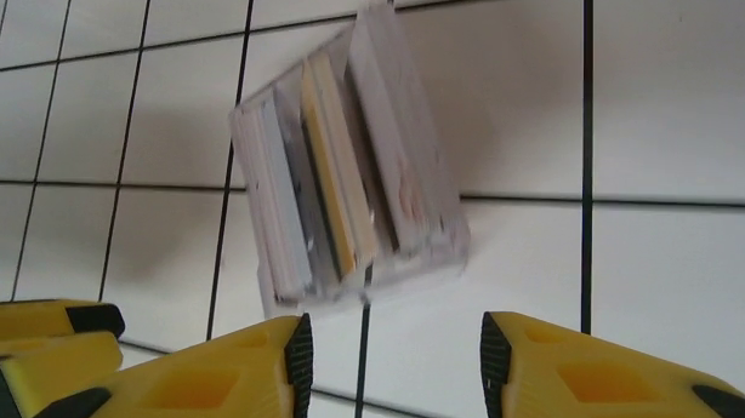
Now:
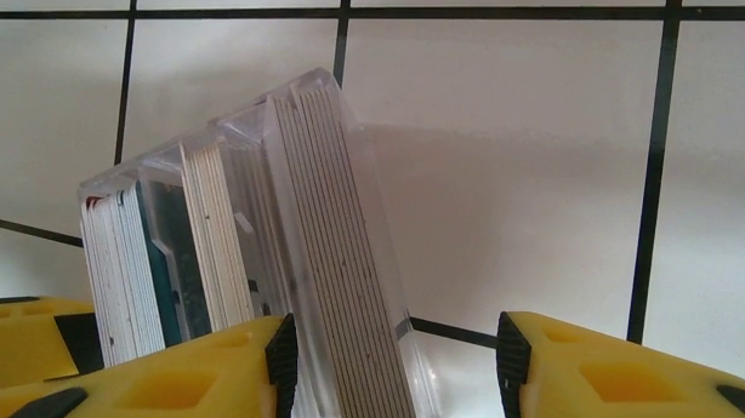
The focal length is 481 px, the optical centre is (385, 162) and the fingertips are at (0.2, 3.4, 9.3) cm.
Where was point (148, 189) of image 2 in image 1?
[280, 100]
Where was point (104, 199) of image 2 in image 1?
[253, 107]
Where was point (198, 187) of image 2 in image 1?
[318, 81]
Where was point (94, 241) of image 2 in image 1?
[246, 139]
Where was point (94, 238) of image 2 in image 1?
[245, 136]
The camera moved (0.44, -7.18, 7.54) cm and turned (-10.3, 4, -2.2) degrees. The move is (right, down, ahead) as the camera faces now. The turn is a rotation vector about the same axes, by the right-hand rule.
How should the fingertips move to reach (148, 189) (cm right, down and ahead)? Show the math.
Match in image 1: (280, 100)
Lens distortion: small
With the camera's turn undone = (280, 100) rotated by (10.3, -4, 2.2) degrees = (243, 2)
Disparity in y = 2 - 189 = -187 px
Pixels from centre = 2 - 162 = -160 px
Depth = (focal length * move down - pixels from centre * move ahead) / disparity = (481 * (-7.18) - (-160) * 7.54) / (-187) = (-3453.58 - (-1206.4)) / (-187) = -2247.18 / (-187) = 12.0 cm
Right of the camera = (x - centre x) * depth / focal length = (148 - 385) * 12.0 / 481 = -5.9 cm
Down from the camera = (y - centre y) * depth / focal length = (189 - 162) * 12.0 / 481 = 0.7 cm
Offset = (right, down, depth) - fingertips = (-5.9, 0.7, 12.0) - (0.2, 3.4, 9.3) = (-6.1, -2.7, 2.7) cm
Would closing now pinch that exact spot? no
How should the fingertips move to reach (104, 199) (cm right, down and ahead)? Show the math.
Match in image 1: (253, 107)
Lens distortion: small
With the camera's turn undone = (253, 107) rotated by (10.3, -4, 2.2) degrees = (214, 8)
Disparity in y = 8 - 199 = -191 px
Pixels from centre = 8 - 162 = -154 px
Depth = (focal length * move down - pixels from centre * move ahead) / disparity = (481 * (-7.18) - (-154) * 7.54) / (-191) = (-3453.58 - (-1161.16)) / (-191) = -2292.42 / (-191) = 12.0 cm
Right of the camera = (x - centre x) * depth / focal length = (104 - 385) * 12.0 / 481 = -7.0 cm
Down from the camera = (y - centre y) * depth / focal length = (199 - 162) * 12.0 / 481 = 0.9 cm
Offset = (right, down, depth) - fingertips = (-7.0, 0.9, 12.0) - (0.2, 3.4, 9.3) = (-7.2, -2.5, 2.7) cm
Would closing now pinch that exact spot? no
